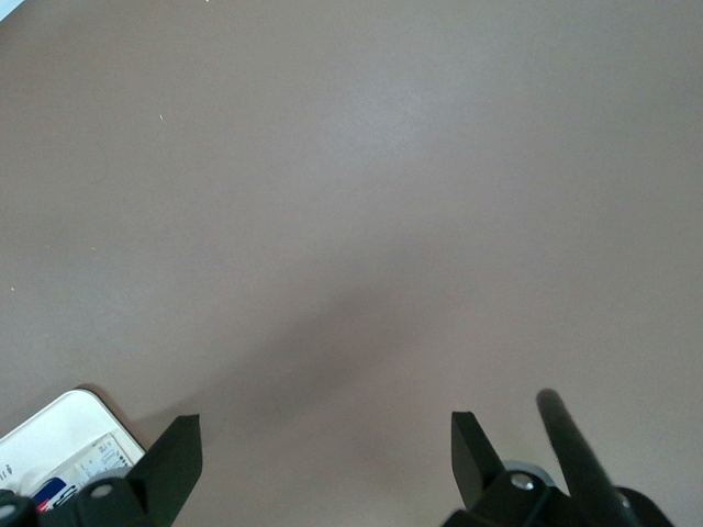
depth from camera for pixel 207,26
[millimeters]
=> Depth: 532 millimeters.
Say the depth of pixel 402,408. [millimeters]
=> Somewhere near 621 millimeters.
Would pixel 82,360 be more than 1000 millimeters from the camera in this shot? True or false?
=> false
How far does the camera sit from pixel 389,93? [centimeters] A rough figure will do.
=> Pixel 389,93 sits about 54 centimeters away.
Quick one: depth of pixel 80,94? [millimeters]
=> Its depth is about 550 millimeters.
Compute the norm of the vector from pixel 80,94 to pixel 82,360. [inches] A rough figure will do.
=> Estimated: 15 inches.
